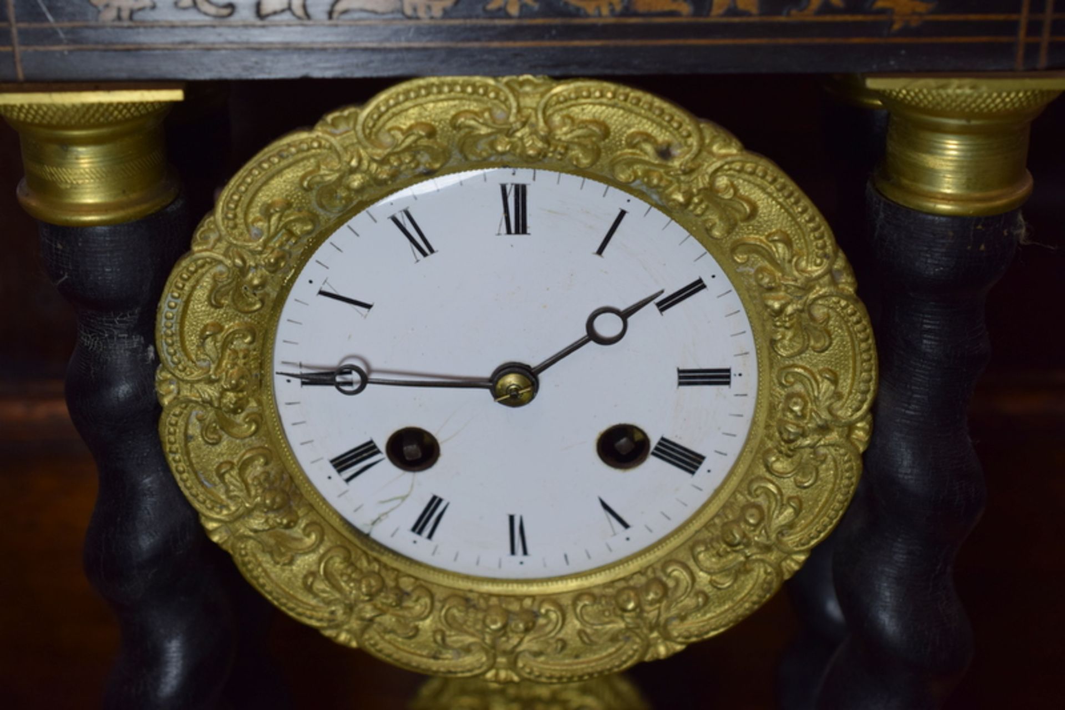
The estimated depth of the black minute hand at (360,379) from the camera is 0.414 m.
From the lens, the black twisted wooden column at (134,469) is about 0.420 m away.
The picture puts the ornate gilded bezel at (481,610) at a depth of 0.433 m.
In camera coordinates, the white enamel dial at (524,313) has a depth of 0.411 m.
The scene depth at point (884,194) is 0.401 m.
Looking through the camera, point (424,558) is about 0.432 m away.
